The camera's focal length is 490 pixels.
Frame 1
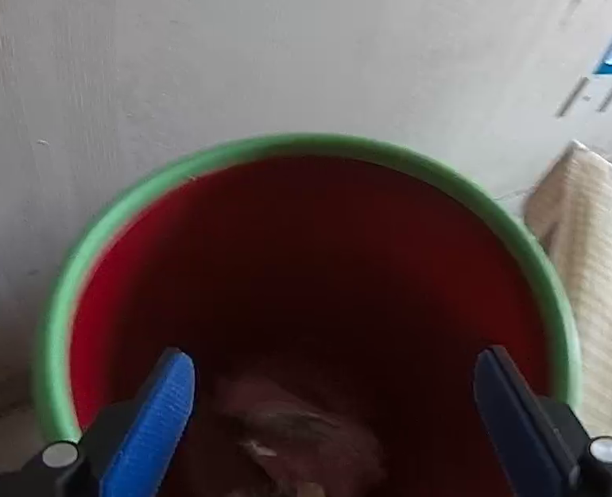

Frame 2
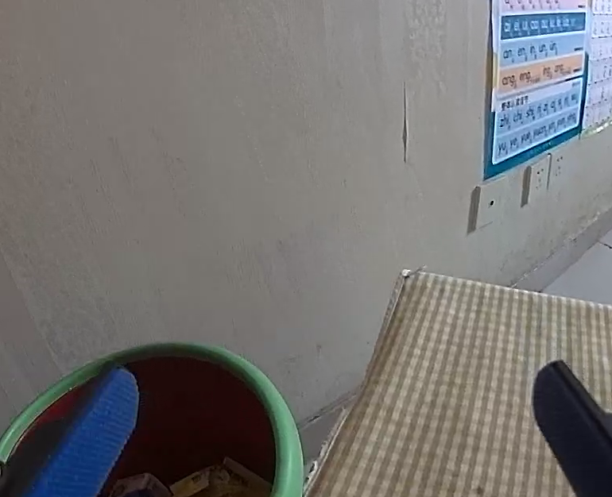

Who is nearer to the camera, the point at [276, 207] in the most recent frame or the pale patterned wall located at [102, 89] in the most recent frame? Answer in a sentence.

Out of the point at [276, 207] in the most recent frame and the pale patterned wall located at [102, 89] in the most recent frame, closest to the camera is the pale patterned wall located at [102, 89] in the most recent frame.

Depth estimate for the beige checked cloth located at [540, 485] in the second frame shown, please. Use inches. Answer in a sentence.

Looking through the camera, the beige checked cloth located at [540, 485] in the second frame shown is about 11.1 inches away.

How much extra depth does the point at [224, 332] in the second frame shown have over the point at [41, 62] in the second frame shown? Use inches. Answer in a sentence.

The range offset of the point at [224, 332] in the second frame shown beyond the point at [41, 62] in the second frame shown is 9.6 inches.

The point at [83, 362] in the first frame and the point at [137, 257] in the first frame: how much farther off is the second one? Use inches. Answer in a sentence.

The range offset of the point at [137, 257] in the first frame beyond the point at [83, 362] in the first frame is 2.0 inches.

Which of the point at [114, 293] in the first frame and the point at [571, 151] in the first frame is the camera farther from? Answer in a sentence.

Given the point at [114, 293] in the first frame and the point at [571, 151] in the first frame, the farther one from the lens is the point at [571, 151] in the first frame.

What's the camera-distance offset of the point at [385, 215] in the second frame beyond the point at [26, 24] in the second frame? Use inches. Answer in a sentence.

Along the optical axis, the point at [385, 215] in the second frame is offset behind the point at [26, 24] in the second frame by 14.0 inches.

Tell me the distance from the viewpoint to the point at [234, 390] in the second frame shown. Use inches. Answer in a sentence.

From the lens, the point at [234, 390] in the second frame shown is about 14.5 inches away.

